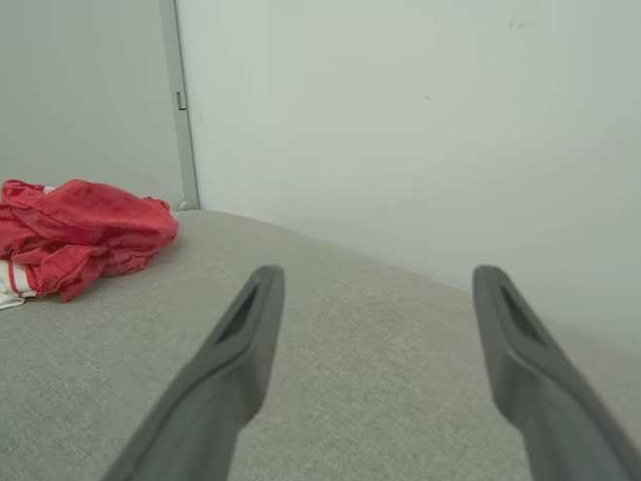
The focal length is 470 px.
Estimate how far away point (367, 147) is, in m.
0.706
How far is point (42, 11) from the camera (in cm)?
68.7
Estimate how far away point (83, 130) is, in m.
0.794
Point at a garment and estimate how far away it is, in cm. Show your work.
Pixel: (81, 231)
Edges: (63, 299), (91, 182)
Size in the image = √((91 − 63)² + (299 − 182)²) = 120 px
Actual size ≈ 10.6 cm
Depth = focal length × actual size / size in the image = 470 × 10.6 / 120 = 41.5 cm
